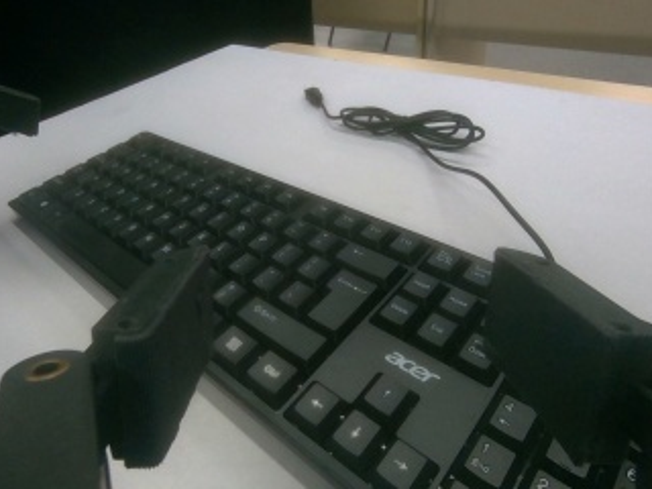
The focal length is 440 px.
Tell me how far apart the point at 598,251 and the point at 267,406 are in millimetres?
196

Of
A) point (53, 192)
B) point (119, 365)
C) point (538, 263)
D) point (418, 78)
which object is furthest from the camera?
point (418, 78)

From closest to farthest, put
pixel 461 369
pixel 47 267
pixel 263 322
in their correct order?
pixel 461 369, pixel 263 322, pixel 47 267

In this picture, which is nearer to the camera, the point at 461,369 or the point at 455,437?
the point at 455,437

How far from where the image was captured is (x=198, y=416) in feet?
0.629

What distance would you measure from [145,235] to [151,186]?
2.30 inches

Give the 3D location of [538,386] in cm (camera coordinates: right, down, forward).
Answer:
(3.9, 2.6, 8.2)

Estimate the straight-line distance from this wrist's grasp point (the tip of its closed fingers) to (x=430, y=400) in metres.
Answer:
0.086

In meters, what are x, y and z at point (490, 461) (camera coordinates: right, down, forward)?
(0.055, 0.072, 0.149)

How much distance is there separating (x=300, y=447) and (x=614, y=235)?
211 millimetres

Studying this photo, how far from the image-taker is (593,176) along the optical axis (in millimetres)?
304

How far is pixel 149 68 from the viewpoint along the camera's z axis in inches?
24.36

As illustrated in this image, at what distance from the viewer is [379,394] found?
6.80 inches

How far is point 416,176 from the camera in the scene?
1.073 feet

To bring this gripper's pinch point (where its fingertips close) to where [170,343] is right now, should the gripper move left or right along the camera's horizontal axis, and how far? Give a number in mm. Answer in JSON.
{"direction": "left", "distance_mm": 31}

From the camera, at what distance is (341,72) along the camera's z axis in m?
0.520

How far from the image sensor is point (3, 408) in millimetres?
55

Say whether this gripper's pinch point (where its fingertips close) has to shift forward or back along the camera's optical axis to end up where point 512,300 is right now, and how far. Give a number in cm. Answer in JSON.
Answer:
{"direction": "back", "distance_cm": 2.3}

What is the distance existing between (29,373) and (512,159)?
33.3cm

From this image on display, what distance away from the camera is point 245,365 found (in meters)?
0.188

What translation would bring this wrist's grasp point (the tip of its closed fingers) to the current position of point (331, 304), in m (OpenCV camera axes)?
(-0.002, 0.022, 0.095)

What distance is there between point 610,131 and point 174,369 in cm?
38.4

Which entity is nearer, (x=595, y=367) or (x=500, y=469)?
(x=595, y=367)

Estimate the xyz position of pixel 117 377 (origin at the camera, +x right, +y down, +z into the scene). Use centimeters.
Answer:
(-3.2, 2.1, 6.7)

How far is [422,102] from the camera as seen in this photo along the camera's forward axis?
0.428m

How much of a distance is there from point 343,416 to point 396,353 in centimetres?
3.6

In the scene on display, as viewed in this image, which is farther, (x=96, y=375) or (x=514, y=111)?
(x=514, y=111)
